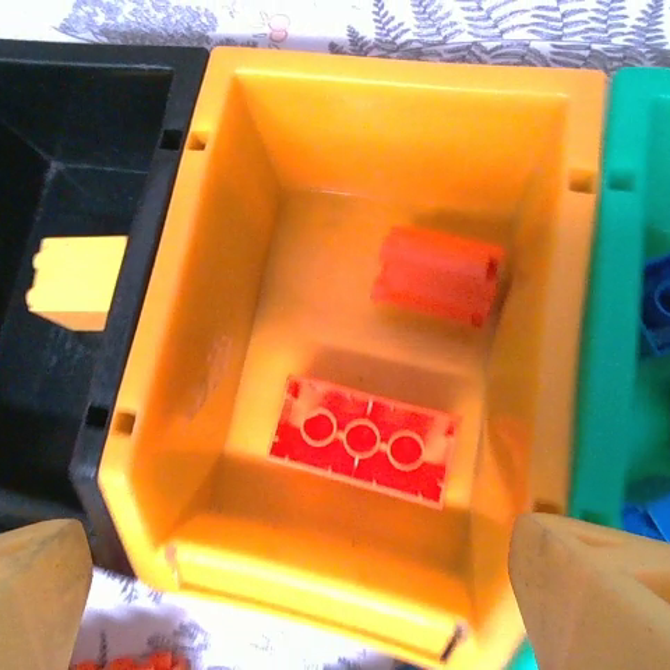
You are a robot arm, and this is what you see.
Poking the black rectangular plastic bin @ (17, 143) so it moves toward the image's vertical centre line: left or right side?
left
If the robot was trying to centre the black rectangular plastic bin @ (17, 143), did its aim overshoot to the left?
no
